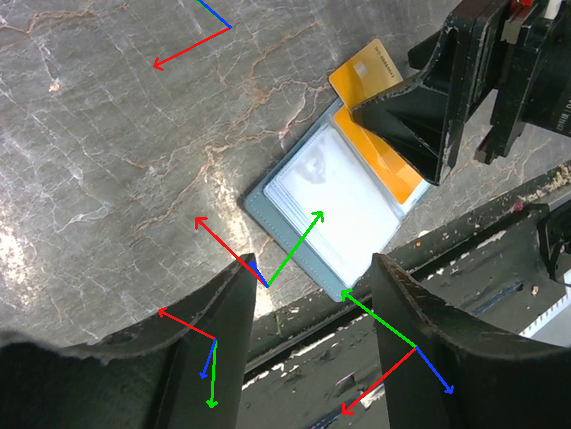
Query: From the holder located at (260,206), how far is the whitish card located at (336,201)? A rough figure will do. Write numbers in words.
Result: five centimetres
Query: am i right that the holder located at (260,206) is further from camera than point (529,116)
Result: yes
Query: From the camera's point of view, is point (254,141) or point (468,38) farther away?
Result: point (254,141)
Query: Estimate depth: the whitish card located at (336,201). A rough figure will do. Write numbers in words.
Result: twenty-six centimetres
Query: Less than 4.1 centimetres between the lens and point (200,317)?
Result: no
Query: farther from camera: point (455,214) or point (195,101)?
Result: point (455,214)
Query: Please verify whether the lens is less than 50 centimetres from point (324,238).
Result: yes
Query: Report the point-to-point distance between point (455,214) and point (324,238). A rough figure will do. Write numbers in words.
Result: fourteen centimetres
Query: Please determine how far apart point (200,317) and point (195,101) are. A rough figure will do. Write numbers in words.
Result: seventeen centimetres
